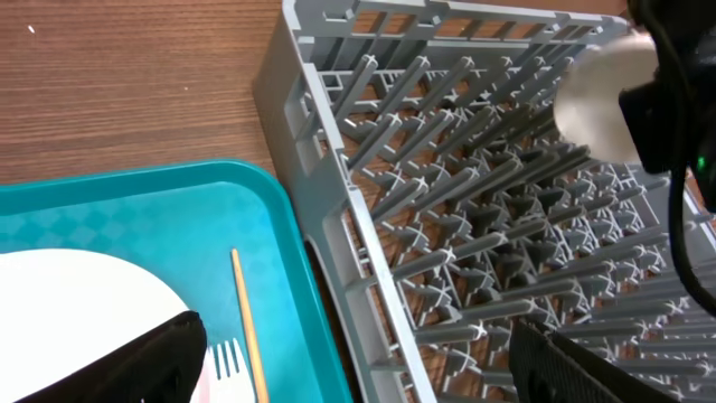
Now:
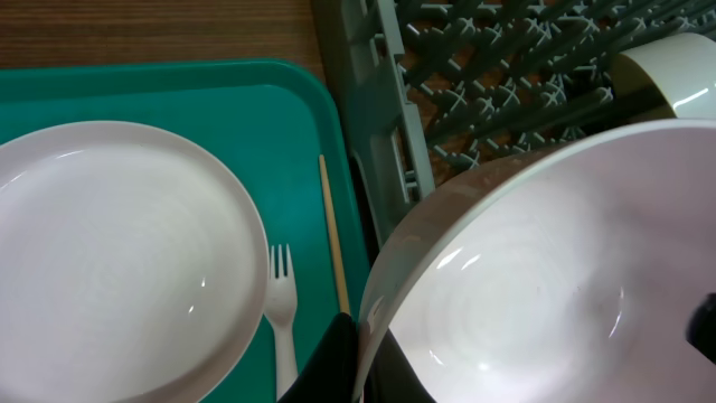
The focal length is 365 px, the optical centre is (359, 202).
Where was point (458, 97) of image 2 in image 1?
[396, 177]
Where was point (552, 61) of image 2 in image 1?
[471, 138]
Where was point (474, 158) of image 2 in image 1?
[419, 229]
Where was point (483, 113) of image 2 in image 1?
[420, 189]
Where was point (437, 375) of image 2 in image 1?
out of view
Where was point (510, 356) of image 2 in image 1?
out of view
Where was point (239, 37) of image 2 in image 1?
[191, 141]
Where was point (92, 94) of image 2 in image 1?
[40, 207]
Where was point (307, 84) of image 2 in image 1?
[258, 178]
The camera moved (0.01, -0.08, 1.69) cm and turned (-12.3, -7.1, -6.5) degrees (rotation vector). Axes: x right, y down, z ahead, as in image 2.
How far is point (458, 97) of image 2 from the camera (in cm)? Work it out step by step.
In image 1: (396, 177)
Lens distortion: small
Corrected for the turn = (396, 177) rotated by (12.3, 7.1, 6.5) degrees = (452, 102)
Disparity in x = 452 − 458 = -6 px, too small to triangulate
Depth ≈ 28.5 cm
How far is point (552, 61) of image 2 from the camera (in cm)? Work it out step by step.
In image 1: (471, 138)
Lens distortion: small
Corrected for the turn = (471, 138) rotated by (12.3, 7.1, 6.5) degrees = (544, 65)
Disparity in x = 544 − 552 = -8 px, too small to triangulate
Depth ≈ 34.1 cm
